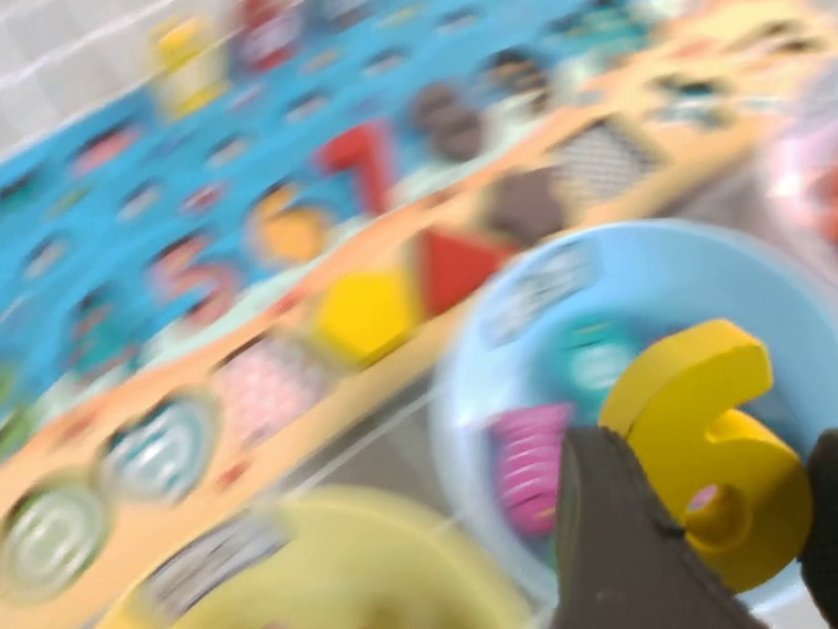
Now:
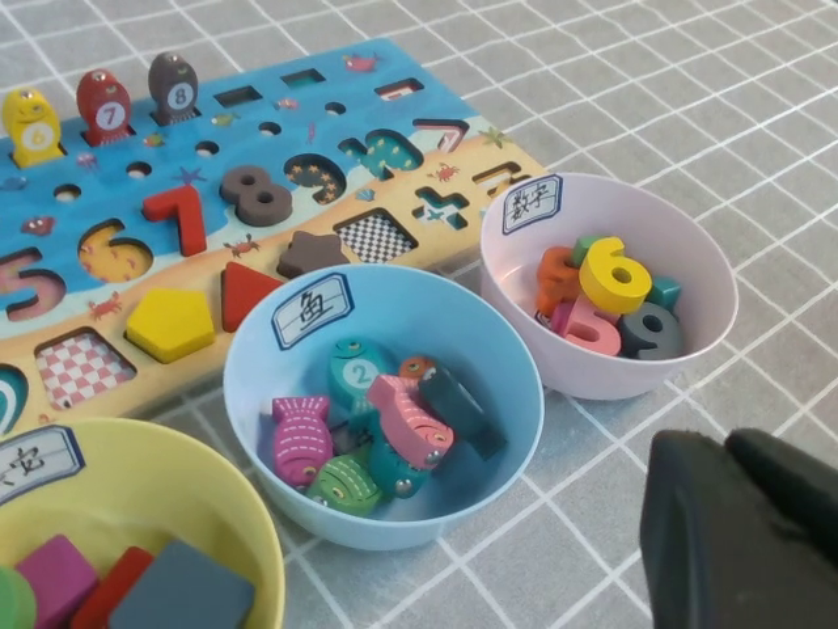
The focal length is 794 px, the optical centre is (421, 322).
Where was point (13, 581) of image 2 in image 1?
out of view
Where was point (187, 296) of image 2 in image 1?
[384, 276]
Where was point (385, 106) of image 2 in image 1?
out of view
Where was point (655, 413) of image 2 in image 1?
out of view
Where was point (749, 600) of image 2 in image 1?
on the gripper
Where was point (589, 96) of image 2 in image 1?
out of view
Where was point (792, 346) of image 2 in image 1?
out of view
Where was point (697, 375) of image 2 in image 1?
out of view
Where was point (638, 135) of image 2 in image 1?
out of view
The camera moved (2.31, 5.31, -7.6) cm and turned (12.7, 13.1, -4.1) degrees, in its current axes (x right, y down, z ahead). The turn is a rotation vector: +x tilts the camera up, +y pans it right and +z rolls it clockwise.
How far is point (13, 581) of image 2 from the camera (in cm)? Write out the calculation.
In image 1: out of view, so can't triangulate
Depth by eye: about 24.5 cm
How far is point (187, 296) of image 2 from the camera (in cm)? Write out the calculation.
In image 1: (384, 276)
Lens distortion: small
Without the rotation = (384, 276) rotated by (-12.7, -13.1, 4.1) degrees = (192, 446)
Disparity in y = 446 - 296 = 150 px
Pixels from centre = 446 - 322 = 124 px
Depth = (focal length * move down - pixels from centre * move ahead) / disparity = (794 * 5.31 - 124 * (-7.6)) / 150 = (4216.14 - (-942.4)) / 150 = 5158.54 / 150 = 34.4 cm
